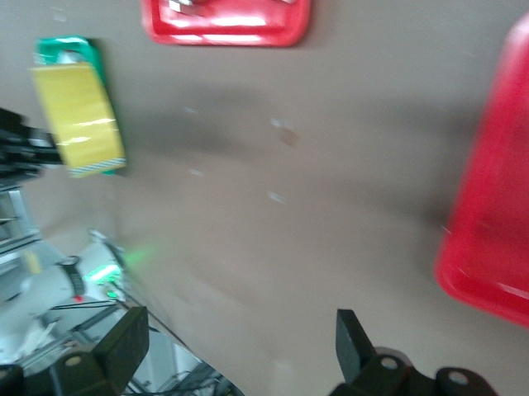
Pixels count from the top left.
I need to move sideways to line up with the tray @ (497, 214), and the move is 28.5 cm right.
In my own camera frame, to point at the tray @ (497, 214) I have to go up.
The fingertips would draw even with the tray @ (497, 214) after a forward move of 21.1 cm.
